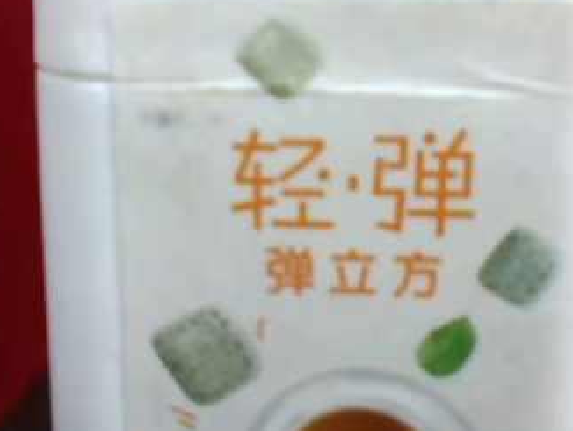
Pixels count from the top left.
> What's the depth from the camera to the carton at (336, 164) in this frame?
I'd estimate 2.9 inches.
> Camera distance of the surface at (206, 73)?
I'd estimate 2.8 inches.
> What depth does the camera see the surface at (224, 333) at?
The camera is 3.0 inches from the surface at (224, 333).
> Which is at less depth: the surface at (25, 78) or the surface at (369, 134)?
The surface at (369, 134) is closer.
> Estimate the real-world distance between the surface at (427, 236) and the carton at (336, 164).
0.3 inches
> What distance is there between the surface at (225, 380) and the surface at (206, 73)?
My estimate is 0.9 inches.
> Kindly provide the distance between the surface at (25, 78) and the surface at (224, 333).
Straight line: 12.7 inches.
